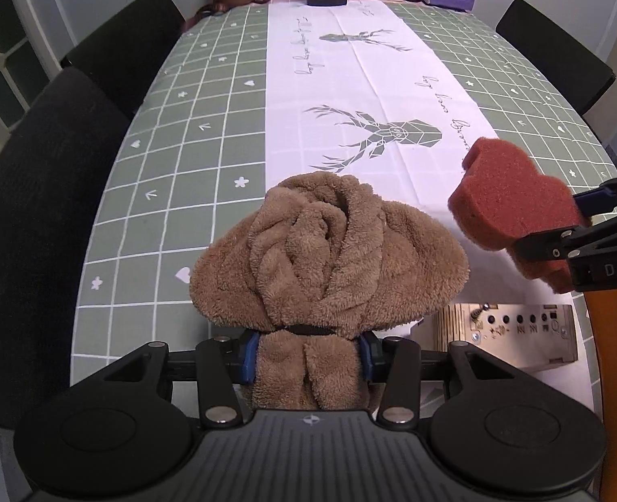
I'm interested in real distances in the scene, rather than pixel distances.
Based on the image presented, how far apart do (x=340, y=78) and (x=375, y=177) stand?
0.190 meters

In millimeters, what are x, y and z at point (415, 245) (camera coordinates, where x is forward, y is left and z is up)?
(133, -49, 3)

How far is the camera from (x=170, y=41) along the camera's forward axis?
1.545 feet

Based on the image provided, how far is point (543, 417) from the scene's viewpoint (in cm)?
4.4

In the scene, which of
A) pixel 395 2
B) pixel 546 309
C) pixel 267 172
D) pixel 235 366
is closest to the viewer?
pixel 235 366

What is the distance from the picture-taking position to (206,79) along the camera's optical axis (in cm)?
38.3

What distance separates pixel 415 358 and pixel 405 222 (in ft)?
0.228

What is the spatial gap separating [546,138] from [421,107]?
0.696 ft

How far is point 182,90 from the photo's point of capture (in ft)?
1.228

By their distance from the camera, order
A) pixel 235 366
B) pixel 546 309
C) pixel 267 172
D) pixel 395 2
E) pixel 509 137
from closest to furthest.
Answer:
pixel 235 366 → pixel 546 309 → pixel 267 172 → pixel 509 137 → pixel 395 2

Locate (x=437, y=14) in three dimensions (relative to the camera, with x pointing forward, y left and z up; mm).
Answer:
(546, -329, 610)

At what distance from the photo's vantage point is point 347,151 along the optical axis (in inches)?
11.89

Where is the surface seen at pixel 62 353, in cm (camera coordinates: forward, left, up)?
(20.4, 23.5, -9.7)

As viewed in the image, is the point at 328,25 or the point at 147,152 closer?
the point at 147,152

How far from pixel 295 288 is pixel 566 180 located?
15.90 inches

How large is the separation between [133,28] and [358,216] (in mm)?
573

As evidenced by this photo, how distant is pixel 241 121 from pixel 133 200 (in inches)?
6.06

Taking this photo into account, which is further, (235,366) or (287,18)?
(287,18)

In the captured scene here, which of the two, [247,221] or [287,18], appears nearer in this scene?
[247,221]

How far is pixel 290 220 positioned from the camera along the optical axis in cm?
14.0

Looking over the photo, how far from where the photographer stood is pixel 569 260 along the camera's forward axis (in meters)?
0.110

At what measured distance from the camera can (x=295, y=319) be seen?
4.80 inches

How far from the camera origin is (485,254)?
242 mm
